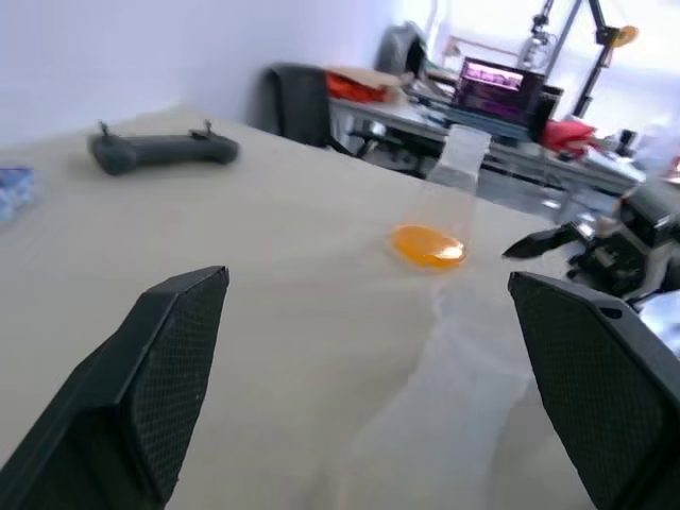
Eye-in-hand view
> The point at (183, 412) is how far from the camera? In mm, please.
Estimated at 75 millimeters.
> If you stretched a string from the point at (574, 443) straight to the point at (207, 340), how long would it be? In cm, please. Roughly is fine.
Estimated: 8 centimeters.
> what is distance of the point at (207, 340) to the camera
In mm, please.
I'd say 90 millimeters.
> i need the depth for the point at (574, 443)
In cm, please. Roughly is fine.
Estimated at 8 centimeters.
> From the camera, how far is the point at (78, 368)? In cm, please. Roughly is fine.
Around 6 centimeters.
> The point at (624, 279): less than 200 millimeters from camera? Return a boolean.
false
